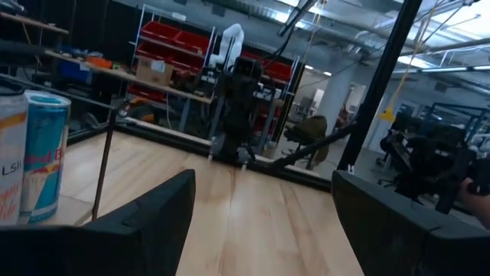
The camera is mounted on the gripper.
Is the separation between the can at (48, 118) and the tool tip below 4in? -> no
